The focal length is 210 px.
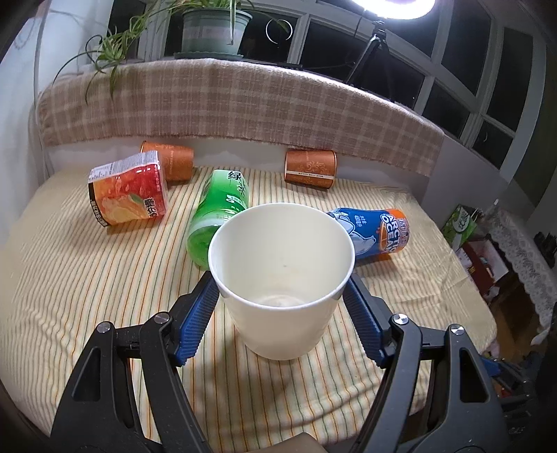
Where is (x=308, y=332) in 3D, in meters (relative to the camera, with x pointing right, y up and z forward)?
(0.016, -0.058, 0.100)

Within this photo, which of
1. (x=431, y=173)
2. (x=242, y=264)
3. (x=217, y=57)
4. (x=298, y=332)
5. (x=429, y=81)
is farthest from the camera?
(x=429, y=81)

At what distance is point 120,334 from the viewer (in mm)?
60

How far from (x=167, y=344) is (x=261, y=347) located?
0.231 ft

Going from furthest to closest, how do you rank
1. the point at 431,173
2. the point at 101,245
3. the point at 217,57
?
the point at 431,173 > the point at 217,57 > the point at 101,245

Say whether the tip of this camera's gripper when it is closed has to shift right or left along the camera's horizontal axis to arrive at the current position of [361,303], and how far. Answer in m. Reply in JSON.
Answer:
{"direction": "right", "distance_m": 0.036}

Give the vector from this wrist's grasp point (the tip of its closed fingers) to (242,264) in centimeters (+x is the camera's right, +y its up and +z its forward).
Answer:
(-2.3, 0.7, 0.5)

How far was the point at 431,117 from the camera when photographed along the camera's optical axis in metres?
1.124

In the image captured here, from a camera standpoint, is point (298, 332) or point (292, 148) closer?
point (298, 332)

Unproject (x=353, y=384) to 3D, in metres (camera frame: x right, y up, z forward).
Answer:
(0.069, -0.150, 0.147)

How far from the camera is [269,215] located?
13.2cm

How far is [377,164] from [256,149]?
0.262 metres

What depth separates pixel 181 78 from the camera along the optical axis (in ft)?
0.828

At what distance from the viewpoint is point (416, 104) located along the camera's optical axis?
42.05 inches

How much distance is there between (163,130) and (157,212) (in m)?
0.166

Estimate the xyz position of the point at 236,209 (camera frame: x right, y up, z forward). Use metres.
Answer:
(-0.041, 0.011, 0.208)

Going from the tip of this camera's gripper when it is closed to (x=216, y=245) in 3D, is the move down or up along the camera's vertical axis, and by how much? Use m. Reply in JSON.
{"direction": "up", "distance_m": 0.022}

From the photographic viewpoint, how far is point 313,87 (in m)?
0.300

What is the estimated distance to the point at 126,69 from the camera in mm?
213

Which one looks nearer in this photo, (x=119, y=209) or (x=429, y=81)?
(x=119, y=209)

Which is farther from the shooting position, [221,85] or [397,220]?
[221,85]

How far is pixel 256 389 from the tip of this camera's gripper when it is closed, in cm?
10.4

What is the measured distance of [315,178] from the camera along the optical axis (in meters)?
0.360

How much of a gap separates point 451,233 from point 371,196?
51.1 centimetres

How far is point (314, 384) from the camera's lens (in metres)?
0.144

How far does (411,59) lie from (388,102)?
41.70 inches

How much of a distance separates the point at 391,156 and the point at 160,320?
48.5 centimetres
